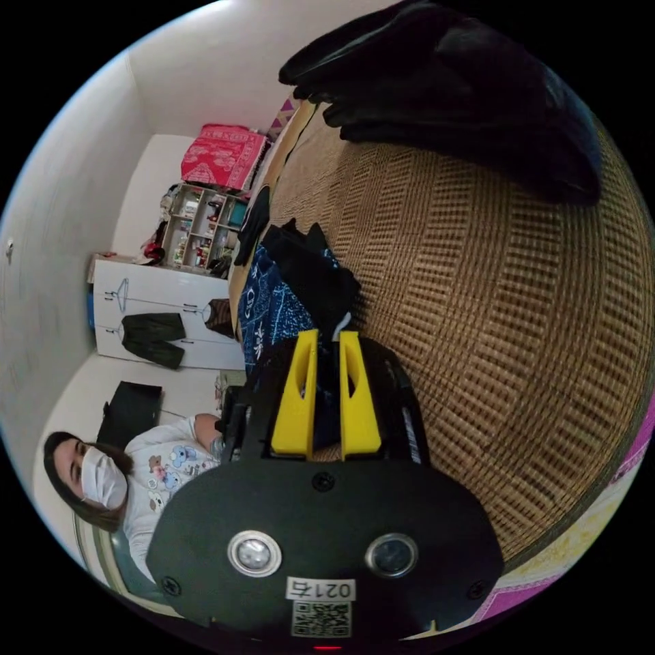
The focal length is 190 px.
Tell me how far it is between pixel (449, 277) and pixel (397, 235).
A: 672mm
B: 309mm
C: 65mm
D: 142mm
C
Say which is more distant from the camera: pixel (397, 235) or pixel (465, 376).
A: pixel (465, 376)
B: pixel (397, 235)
B
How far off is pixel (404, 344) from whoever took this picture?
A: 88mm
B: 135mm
B
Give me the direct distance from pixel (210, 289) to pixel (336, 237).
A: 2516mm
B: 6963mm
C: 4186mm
A
